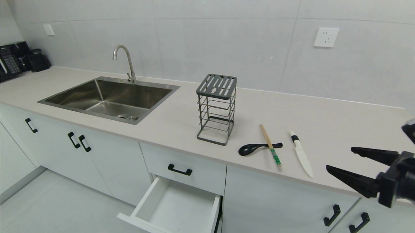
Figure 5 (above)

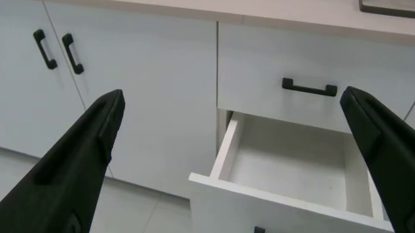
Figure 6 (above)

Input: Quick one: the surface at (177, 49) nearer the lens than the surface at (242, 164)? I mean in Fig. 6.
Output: yes
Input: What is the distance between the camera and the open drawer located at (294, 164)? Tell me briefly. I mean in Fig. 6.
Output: Close to 29.4 inches.
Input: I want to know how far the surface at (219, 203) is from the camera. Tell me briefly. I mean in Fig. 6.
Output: 21.3 inches from the camera.
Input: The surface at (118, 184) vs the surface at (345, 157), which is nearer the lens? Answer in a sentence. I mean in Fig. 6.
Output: The surface at (345, 157) is nearer the lens.
